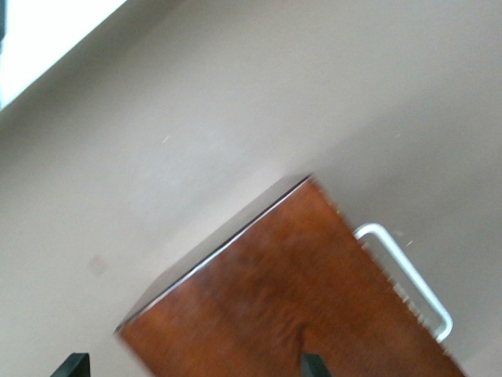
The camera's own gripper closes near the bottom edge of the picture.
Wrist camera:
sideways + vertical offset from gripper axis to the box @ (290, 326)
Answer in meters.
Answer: 0.083 m right, 0.056 m down
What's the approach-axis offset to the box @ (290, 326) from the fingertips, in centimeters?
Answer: About 19.6 cm
